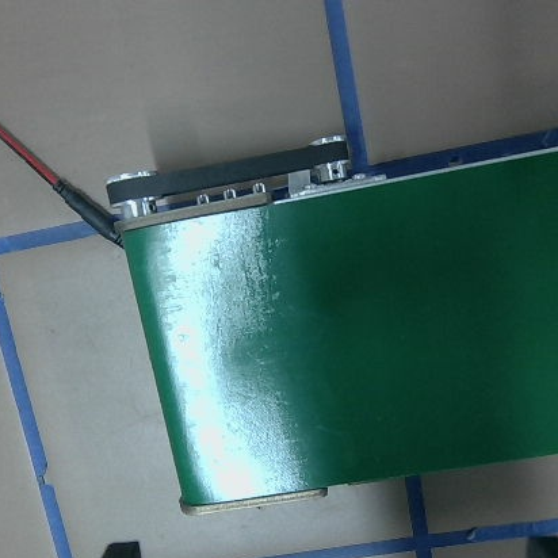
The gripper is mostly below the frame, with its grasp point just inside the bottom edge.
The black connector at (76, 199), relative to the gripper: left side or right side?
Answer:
Left.
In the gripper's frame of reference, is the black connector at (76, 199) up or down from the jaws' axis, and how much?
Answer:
10.9 centimeters up.
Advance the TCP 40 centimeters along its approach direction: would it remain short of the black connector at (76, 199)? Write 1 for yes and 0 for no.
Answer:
0
